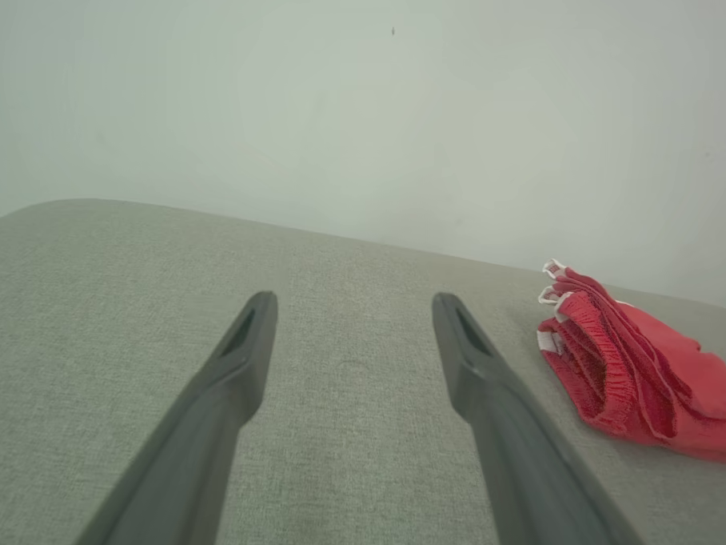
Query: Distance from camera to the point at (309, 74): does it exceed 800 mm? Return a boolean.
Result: false
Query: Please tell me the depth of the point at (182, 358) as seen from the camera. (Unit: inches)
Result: roughly 9 in
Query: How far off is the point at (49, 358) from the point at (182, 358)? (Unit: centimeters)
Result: roughly 8 cm
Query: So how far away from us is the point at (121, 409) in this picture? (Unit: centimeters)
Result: roughly 20 cm
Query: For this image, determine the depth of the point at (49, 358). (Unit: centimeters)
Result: roughly 22 cm
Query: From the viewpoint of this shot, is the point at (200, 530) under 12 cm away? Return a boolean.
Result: true
